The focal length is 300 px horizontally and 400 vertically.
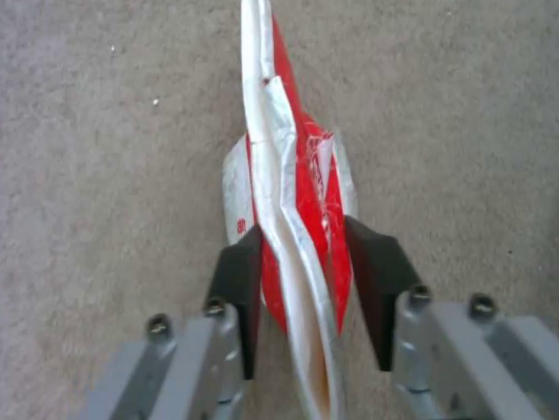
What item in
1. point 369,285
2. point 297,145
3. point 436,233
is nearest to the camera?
point 369,285

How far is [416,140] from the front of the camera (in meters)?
0.215

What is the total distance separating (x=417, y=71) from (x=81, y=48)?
0.837ft

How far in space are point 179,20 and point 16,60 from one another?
0.376 ft

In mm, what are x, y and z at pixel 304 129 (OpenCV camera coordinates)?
(11, -27, 134)

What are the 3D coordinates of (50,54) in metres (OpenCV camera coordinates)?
(-0.165, -0.084, 0.215)

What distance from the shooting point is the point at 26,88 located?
20.7 centimetres

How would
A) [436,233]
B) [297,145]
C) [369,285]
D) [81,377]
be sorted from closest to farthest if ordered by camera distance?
[369,285], [297,145], [81,377], [436,233]

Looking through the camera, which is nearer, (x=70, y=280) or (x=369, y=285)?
(x=369, y=285)

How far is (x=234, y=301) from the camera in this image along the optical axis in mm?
86

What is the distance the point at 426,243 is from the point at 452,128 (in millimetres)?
75

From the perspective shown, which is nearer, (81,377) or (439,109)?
(81,377)

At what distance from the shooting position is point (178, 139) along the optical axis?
8.02 inches

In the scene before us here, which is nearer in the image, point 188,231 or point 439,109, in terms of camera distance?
point 188,231

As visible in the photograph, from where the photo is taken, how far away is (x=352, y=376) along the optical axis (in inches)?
6.65

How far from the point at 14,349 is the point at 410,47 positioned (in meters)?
0.305

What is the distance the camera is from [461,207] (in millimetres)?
203

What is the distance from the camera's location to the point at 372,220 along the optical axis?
196 millimetres

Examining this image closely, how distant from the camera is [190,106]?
211 mm

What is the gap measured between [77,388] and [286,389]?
11.3 cm

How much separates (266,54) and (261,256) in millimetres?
71

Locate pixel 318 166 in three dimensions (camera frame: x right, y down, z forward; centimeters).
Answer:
(1.8, -1.5, 13.6)

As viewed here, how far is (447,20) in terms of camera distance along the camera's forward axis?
250mm
